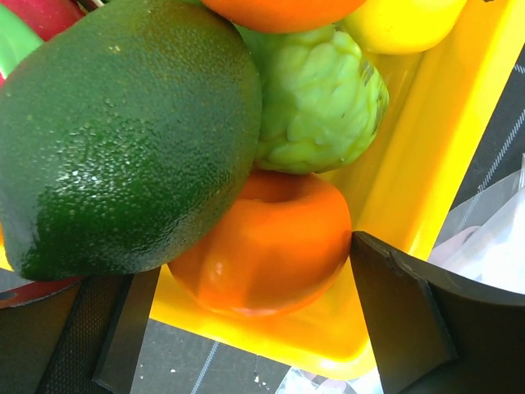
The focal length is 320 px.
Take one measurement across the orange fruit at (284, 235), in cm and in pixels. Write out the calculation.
Actual size ≈ 6.8 cm
Opposite edges: (216, 311), (331, 184)
Size in pixels = √((331 − 216)² + (311 − 184)²) = 171 px
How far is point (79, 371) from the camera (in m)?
0.08
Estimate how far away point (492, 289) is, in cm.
8.0
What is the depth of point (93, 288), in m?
0.09
